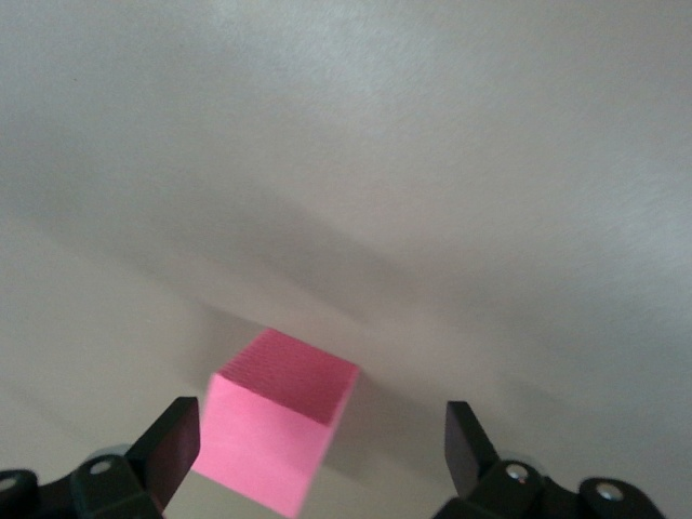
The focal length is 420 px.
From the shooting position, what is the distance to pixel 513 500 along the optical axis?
94 millimetres

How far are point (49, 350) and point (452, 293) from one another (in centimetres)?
27.5

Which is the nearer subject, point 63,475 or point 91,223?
point 91,223

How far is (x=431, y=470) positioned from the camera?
249 mm

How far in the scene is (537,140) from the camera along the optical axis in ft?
0.642

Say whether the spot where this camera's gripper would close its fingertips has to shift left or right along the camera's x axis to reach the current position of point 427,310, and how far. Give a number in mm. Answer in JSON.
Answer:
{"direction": "right", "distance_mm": 52}

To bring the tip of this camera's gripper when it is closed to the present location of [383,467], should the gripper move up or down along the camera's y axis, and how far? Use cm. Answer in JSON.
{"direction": "down", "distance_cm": 6.2}

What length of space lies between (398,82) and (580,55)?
0.081m

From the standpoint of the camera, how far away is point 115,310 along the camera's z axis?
0.269m

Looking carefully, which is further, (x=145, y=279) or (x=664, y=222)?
(x=145, y=279)

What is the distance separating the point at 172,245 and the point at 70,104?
99mm

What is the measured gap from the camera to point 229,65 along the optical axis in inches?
8.54

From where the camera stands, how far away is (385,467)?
25.5 cm

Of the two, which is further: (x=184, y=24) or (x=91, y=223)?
(x=91, y=223)

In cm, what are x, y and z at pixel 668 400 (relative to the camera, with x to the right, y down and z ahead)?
(16.2, 6.9, 21.1)

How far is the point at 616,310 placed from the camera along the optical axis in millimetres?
206

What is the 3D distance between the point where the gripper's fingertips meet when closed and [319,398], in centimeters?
3.8

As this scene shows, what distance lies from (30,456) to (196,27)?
0.332 m

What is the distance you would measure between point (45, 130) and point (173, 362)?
16.0 centimetres

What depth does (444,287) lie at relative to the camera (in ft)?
0.725

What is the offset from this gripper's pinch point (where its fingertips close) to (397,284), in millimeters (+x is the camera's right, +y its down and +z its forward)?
(36, -51, 62)

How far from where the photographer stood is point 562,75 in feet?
0.614

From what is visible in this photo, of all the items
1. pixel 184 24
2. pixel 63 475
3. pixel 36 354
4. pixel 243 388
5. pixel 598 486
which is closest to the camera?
pixel 598 486

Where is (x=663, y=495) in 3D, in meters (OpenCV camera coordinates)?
(0.168, 0.124, 0.223)

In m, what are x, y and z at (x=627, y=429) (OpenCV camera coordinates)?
(0.147, 0.087, 0.219)

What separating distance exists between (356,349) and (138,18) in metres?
0.214

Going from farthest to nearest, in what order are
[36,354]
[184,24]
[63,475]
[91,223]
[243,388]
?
1. [63,475]
2. [36,354]
3. [91,223]
4. [184,24]
5. [243,388]
